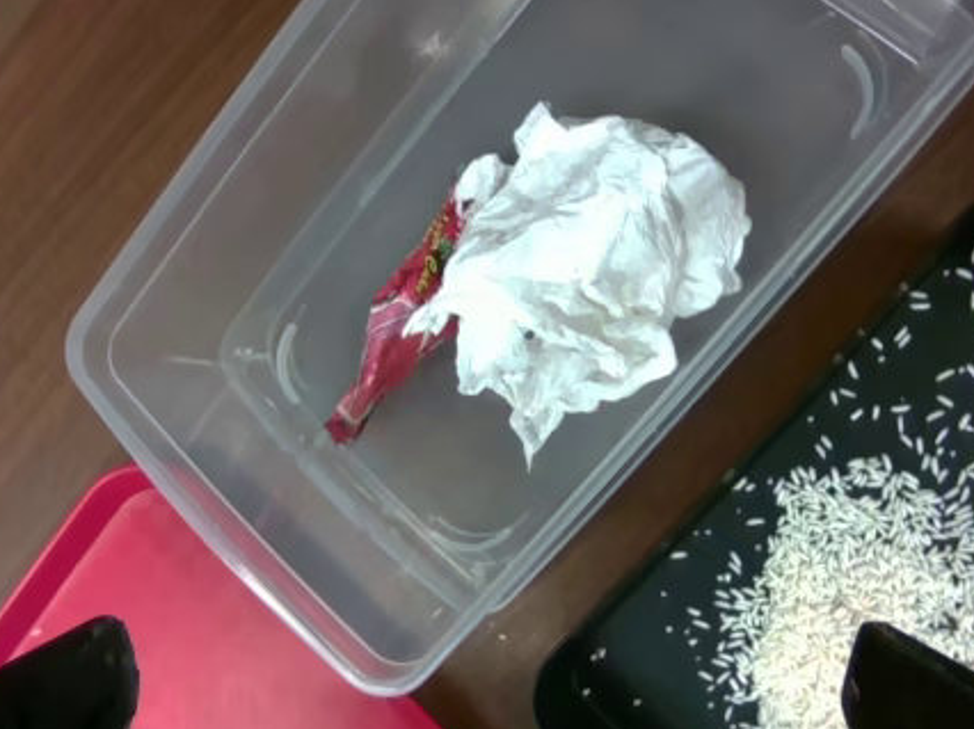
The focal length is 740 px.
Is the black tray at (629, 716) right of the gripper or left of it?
Right
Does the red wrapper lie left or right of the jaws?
Left
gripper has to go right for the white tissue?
Yes
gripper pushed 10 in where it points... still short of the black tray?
No
